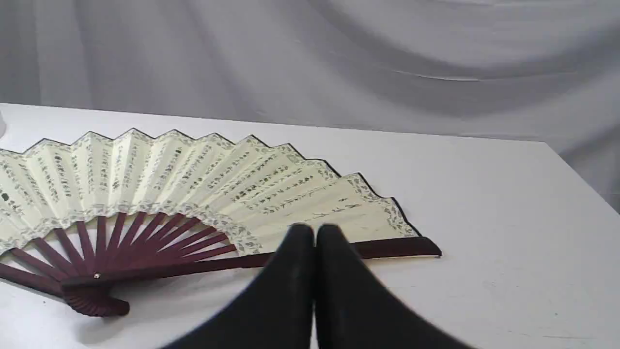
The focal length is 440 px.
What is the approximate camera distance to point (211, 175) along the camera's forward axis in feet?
1.73

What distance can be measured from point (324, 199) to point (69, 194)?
0.909 ft

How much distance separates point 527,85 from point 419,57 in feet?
1.08

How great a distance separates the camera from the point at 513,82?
1.28 m

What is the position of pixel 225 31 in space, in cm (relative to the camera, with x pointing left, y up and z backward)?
(24.1, 32.1, -119.4)

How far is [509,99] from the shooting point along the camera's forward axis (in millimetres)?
1303

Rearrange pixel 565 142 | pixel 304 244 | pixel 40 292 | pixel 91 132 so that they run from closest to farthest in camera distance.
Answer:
pixel 304 244 → pixel 40 292 → pixel 91 132 → pixel 565 142

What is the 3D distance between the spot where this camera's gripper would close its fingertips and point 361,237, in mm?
335

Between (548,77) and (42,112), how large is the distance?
4.068 ft

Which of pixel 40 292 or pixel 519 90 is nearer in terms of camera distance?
pixel 40 292

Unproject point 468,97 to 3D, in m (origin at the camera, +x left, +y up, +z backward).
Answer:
(-0.450, 0.156, -1.301)

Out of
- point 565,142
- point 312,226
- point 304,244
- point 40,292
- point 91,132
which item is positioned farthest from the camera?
point 565,142

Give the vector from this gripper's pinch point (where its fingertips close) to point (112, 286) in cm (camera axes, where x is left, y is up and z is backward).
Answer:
(15.9, -7.7, -22.9)

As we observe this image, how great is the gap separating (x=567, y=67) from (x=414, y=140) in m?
0.84

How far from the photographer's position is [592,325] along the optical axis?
37.2 cm

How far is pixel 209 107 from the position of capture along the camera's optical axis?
1.31 m

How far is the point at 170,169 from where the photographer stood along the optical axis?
1.764 feet

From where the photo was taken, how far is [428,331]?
6.7cm

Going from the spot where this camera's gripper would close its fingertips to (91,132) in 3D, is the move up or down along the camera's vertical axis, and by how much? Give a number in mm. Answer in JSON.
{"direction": "up", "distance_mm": 55}

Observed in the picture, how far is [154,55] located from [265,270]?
1251 millimetres

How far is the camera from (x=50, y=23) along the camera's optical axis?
46.65 inches

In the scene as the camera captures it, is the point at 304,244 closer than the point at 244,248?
Yes

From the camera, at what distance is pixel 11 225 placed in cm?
42.9

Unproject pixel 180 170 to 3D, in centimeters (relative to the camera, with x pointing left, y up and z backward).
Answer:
(16.2, -2.4, -53.7)

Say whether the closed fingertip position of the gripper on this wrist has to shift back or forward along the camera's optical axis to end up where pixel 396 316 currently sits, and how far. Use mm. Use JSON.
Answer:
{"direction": "back", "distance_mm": 49}

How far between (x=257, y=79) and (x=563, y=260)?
97.0 cm

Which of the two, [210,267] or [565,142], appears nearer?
[210,267]
